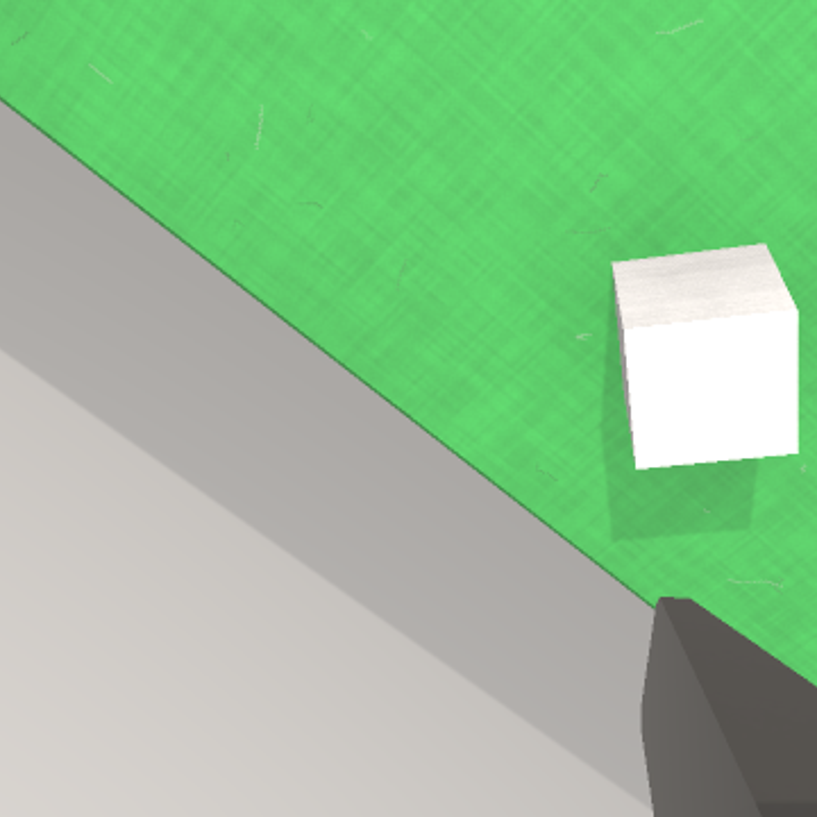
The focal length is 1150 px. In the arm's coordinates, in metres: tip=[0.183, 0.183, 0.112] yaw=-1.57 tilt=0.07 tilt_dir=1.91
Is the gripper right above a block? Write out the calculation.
Block: pixel (706, 357)
Where the gripper would land: (383, 127)
Offset right in the image ≈ 0.074 m
Offset up in the image ≈ -0.037 m
Image right, in the arm's axes = (cos(yaw), sin(yaw)) = (cos(-1.57), sin(-1.57)) = (0.001, -1.000)
Image up, in the arm's axes = (-sin(yaw), cos(yaw)) = (1.000, 0.001)
Move = offset right * image right + offset up * image up = 0.074 * (0.001, -1.000) + (-0.037) * (1.000, 0.001) = (-0.037, -0.074) m
Target = tip + move = (0.183, 0.183) + (-0.037, -0.074) = (0.146, 0.109) m
Distance to move = sqrt((-0.037)^2 + (-0.074)^2) = 0.083 m
Lined up (within 0.02 m)? 0.083 >= 0.02, so no
